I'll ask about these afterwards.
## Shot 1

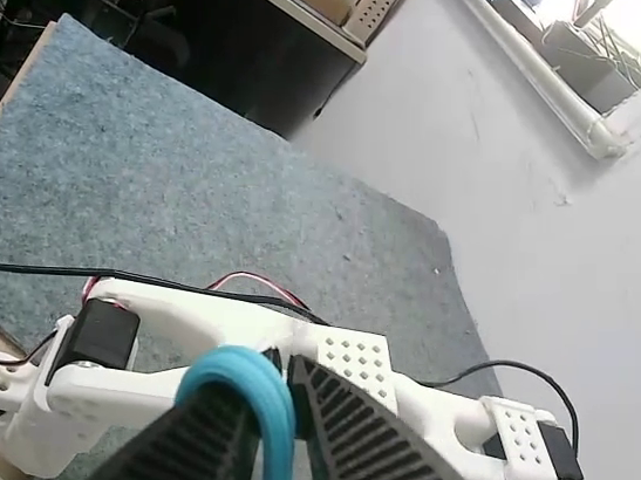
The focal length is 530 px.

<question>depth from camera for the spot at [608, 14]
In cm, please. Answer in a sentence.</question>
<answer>From where the picture was taken, the spot at [608, 14] is about 25.3 centimeters away.</answer>
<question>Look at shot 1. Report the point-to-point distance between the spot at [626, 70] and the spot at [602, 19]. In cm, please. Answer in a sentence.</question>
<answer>The actual distance between the spot at [626, 70] and the spot at [602, 19] is close to 3.4 centimeters.</answer>
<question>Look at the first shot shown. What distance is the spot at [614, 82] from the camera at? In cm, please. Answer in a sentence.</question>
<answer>The spot at [614, 82] has a depth from the camera of 23.3 centimeters.</answer>
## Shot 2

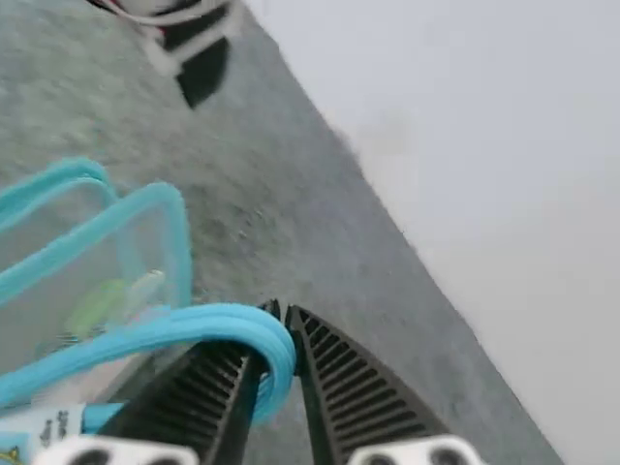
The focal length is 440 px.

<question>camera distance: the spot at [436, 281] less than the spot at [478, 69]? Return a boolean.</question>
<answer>false</answer>
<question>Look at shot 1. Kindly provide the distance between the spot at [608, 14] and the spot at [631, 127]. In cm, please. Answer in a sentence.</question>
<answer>Between the spot at [608, 14] and the spot at [631, 127], the distance is 6.7 centimeters.</answer>
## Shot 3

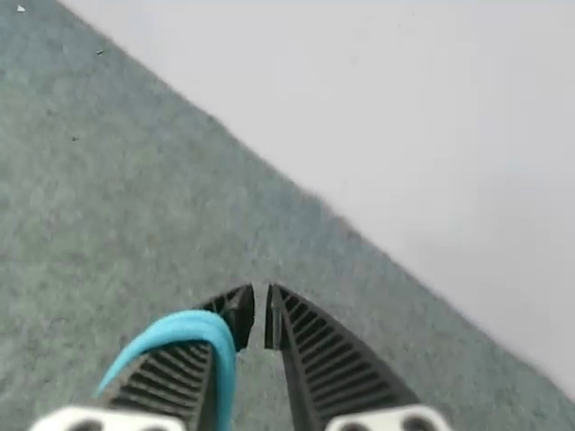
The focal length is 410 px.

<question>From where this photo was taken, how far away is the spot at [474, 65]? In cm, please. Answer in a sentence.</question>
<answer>The spot at [474, 65] has a depth from the camera of 27.5 centimeters.</answer>
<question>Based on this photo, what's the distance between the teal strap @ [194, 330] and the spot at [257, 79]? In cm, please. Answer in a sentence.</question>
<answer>Measured point to point, the teal strap @ [194, 330] and the spot at [257, 79] are 30.7 centimeters apart.</answer>
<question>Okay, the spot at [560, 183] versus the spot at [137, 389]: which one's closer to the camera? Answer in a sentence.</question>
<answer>From the camera's viewpoint, the closer of the spot at [560, 183] and the spot at [137, 389] is the spot at [137, 389].</answer>
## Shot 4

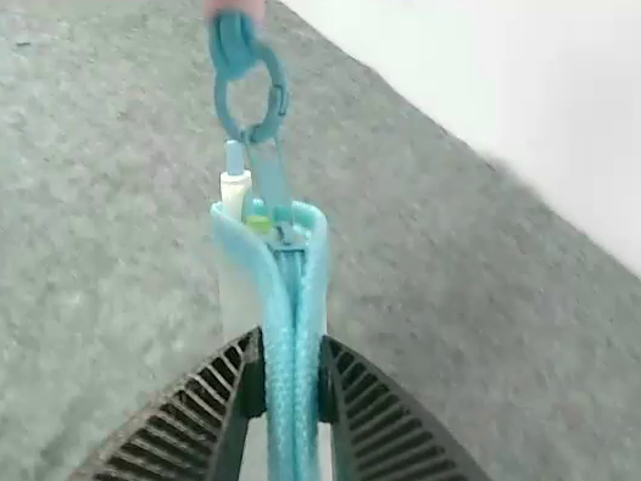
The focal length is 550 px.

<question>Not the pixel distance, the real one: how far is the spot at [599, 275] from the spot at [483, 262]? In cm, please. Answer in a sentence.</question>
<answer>A straight line from the spot at [599, 275] to the spot at [483, 262] would be 10.0 centimeters long.</answer>
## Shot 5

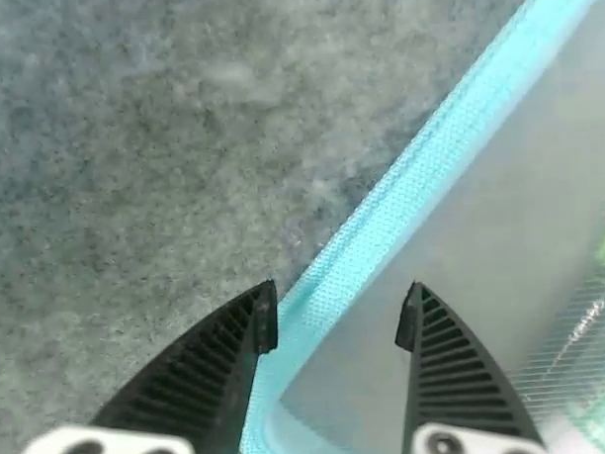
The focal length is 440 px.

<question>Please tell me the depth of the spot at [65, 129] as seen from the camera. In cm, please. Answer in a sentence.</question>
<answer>In this image, the depth of the spot at [65, 129] is roughly 12.5 centimeters.</answer>
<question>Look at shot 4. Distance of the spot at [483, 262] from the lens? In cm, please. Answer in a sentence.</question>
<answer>Along the camera's viewing axis, the spot at [483, 262] is 42.4 centimeters out.</answer>
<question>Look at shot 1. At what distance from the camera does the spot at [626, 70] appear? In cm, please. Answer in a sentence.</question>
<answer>Seen from the camera, the spot at [626, 70] lies at a depth of 23.5 centimeters.</answer>
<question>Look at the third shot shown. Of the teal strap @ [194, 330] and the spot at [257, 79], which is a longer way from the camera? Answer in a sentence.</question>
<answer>Of the teal strap @ [194, 330] and the spot at [257, 79], the more remote from the camera is the spot at [257, 79].</answer>
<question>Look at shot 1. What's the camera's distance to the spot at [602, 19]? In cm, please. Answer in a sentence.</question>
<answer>The spot at [602, 19] is at a depth of 25.2 centimeters.</answer>
